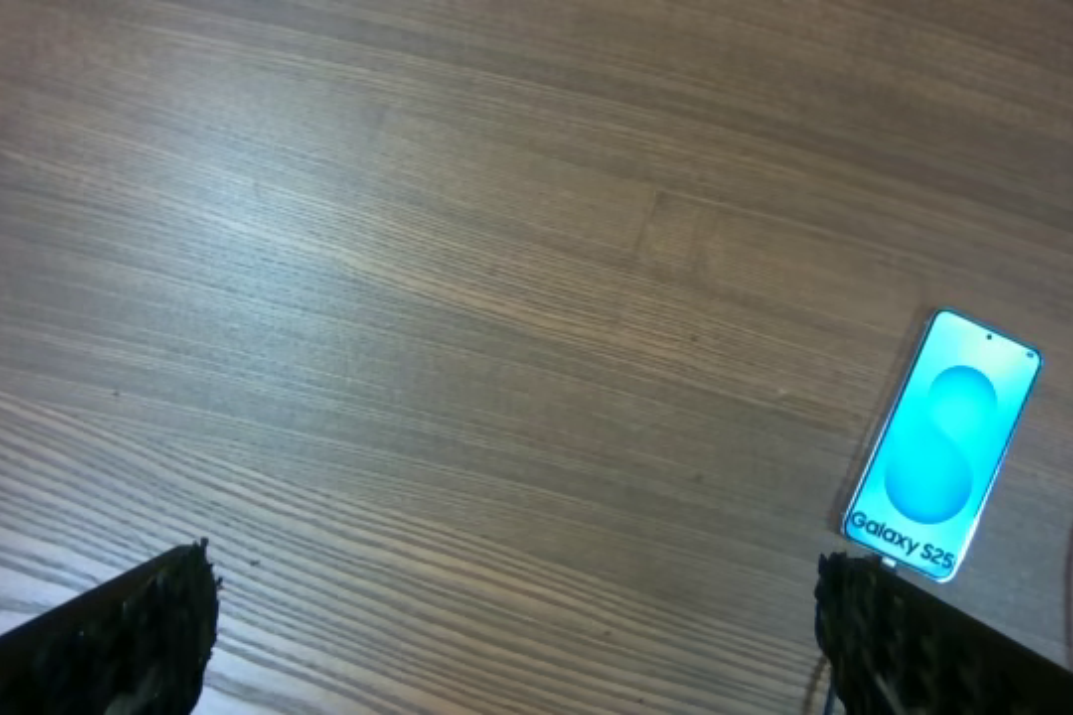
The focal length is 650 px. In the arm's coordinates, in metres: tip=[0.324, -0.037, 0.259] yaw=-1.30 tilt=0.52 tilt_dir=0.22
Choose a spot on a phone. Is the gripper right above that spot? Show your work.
Phone: at (946, 433)
Where the gripper would land: (515, 450)
Offset right in the image ~ 0.252 m
Offset up in the image ~ 0.010 m
Image right, in the arm's axes = (cos(yaw), sin(yaw)) = (cos(-1.30), sin(-1.30)) = (0.267, -0.964)
Image up, in the arm's axes = (-sin(yaw), cos(yaw)) = (0.964, 0.267)
Move = offset right * image right + offset up * image up = 0.252 * (0.267, -0.964) + 0.010 * (0.964, 0.267) = (0.077, -0.240) m
New position = tip + move = (0.324, -0.037) + (0.077, -0.240) = (0.401, -0.277) m
Length of the move = sqrt(0.077**2 + (-0.240)**2) = 0.252 m
Lined up (within 0.02 m)? 0.252 >= 0.02, so no
